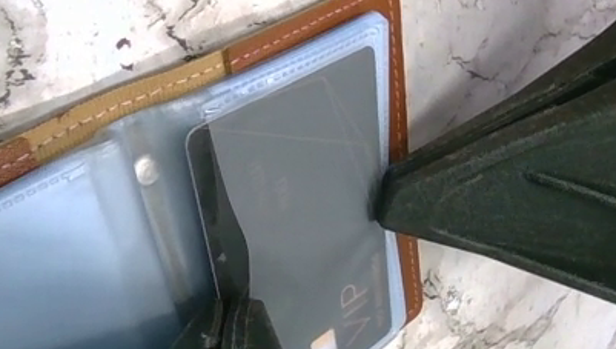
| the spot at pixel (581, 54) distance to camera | 0.174 m. |
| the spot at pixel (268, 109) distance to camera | 0.145 m. |
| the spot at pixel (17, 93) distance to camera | 0.110 m. |
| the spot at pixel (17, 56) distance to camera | 0.109 m. |
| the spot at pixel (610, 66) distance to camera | 0.168 m. |
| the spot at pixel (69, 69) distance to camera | 0.116 m. |
